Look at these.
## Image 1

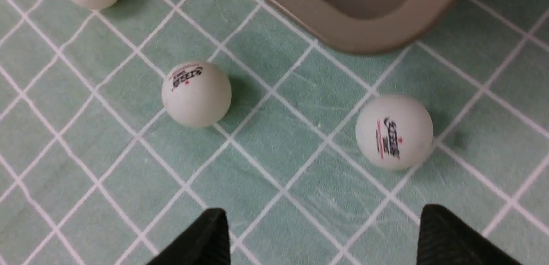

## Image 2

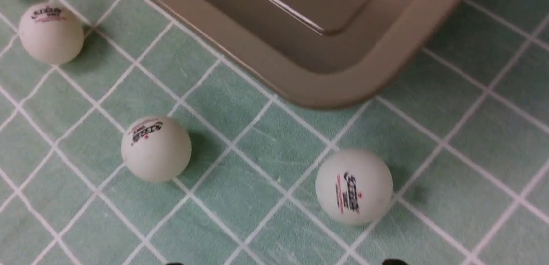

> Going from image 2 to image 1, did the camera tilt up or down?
Down.
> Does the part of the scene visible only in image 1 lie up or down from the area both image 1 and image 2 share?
Down.
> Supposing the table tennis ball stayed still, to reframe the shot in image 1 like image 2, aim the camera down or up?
Up.
